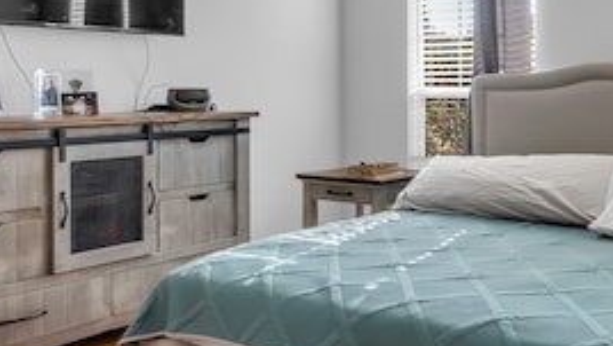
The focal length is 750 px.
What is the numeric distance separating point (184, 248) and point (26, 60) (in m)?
1.12

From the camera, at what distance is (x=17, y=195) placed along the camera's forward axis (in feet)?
10.5

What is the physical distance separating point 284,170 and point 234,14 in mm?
1025

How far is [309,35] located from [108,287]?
6.98ft

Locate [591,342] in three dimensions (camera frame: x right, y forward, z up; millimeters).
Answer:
(641, 1643, -384)

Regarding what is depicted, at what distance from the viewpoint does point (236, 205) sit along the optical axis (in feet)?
13.2

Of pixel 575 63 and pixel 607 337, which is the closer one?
pixel 607 337

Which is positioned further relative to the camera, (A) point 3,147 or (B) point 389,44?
(B) point 389,44

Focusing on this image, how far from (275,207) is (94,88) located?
140cm

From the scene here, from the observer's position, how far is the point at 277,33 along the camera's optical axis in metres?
4.73

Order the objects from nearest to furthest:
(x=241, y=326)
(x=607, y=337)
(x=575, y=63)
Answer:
(x=607, y=337) < (x=241, y=326) < (x=575, y=63)

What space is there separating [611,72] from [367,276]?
1934mm

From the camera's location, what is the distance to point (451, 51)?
4581 mm

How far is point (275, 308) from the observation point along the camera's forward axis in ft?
7.46

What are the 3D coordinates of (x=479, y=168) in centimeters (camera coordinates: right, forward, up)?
(77, 329, 2)

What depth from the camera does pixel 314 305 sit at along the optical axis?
85.7 inches

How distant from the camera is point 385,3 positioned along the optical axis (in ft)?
15.9

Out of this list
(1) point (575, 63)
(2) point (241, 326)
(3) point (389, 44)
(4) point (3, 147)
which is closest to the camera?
(2) point (241, 326)

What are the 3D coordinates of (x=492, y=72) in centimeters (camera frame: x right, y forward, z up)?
(106, 414, 57)

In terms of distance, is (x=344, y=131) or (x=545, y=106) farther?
(x=344, y=131)

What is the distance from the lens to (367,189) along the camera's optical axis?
12.9 feet

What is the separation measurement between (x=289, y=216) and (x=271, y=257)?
232 cm

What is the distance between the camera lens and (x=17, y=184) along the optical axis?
3204mm
